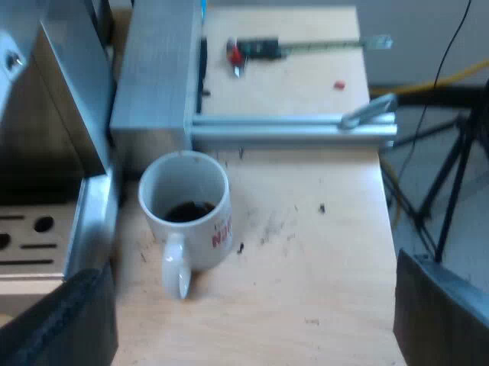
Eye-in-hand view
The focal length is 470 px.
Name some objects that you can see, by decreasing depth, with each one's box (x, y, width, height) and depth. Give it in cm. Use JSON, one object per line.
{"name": "small red block", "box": [334, 81, 11, 9], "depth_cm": 62.5}
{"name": "aluminum rail", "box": [187, 95, 210, 54], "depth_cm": 55.0}
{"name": "metal box", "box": [111, 0, 91, 172], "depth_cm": 50.7}
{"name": "silver espresso machine", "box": [0, 0, 118, 317], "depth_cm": 47.0}
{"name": "white mug", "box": [138, 151, 94, 148], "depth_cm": 46.4}

